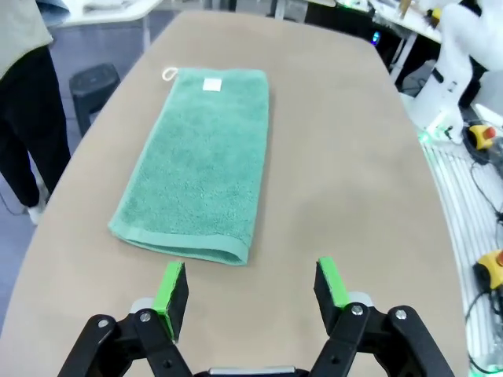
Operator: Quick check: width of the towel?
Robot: 7.0 inches
